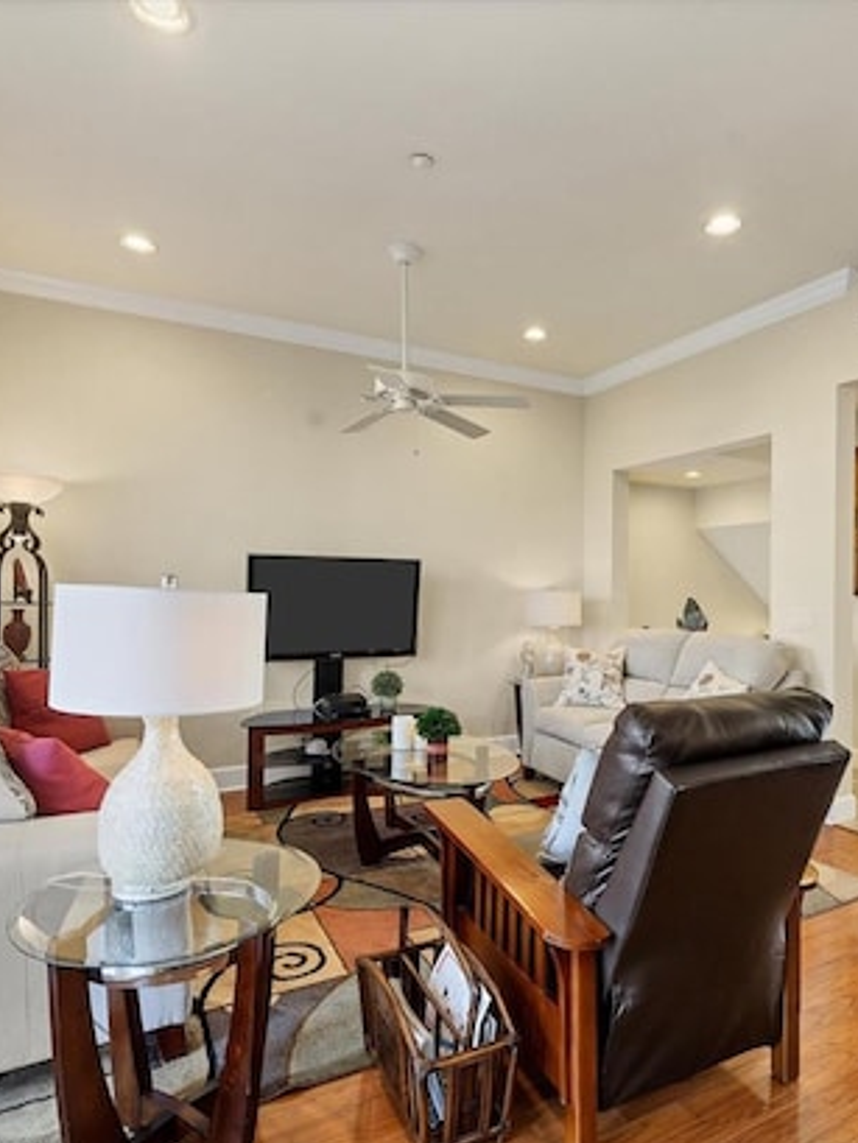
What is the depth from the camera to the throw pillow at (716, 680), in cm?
424.8
